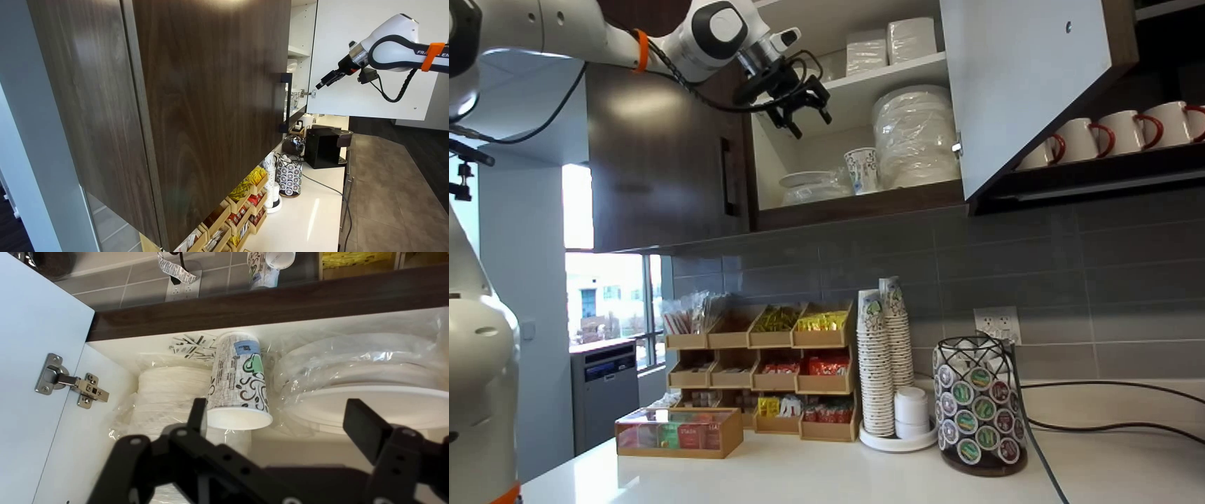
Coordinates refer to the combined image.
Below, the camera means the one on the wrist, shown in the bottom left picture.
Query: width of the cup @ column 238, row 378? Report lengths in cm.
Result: 6.7 centimeters
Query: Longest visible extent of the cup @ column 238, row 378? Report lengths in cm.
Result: 12.8 centimeters
